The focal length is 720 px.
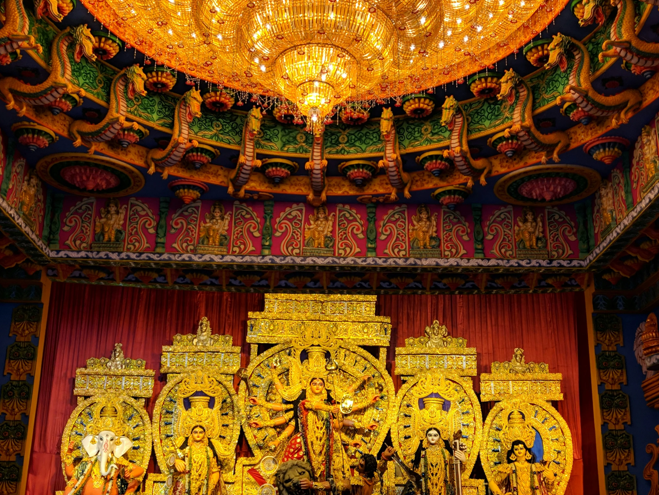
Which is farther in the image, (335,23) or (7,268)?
(7,268)

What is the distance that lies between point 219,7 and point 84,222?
15.9 ft

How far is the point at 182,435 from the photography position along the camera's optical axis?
10.3 meters

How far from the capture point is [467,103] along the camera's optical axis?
9.79 m

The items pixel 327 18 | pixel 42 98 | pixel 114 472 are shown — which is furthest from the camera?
pixel 114 472

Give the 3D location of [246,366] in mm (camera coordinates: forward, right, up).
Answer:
(10886, -1257, -1796)

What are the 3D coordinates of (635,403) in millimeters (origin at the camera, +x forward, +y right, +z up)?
(9898, 4196, -2137)

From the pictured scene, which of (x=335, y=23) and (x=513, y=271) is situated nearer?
(x=335, y=23)

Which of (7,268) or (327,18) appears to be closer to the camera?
(327,18)

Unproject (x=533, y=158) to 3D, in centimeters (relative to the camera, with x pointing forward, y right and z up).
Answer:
(965, 273, 118)

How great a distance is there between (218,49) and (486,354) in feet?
19.8

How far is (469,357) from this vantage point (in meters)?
10.8

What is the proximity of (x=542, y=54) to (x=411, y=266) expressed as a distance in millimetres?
3498

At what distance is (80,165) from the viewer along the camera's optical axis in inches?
387

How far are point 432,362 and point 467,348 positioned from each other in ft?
1.84

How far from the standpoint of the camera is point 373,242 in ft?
35.5

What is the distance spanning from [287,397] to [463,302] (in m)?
3.07

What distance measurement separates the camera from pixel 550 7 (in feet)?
26.0

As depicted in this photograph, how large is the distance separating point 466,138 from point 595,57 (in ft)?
6.56

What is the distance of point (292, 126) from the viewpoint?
409 inches

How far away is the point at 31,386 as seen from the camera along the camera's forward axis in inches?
395

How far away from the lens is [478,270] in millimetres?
10592

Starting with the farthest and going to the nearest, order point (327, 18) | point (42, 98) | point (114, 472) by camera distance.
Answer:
1. point (114, 472)
2. point (42, 98)
3. point (327, 18)
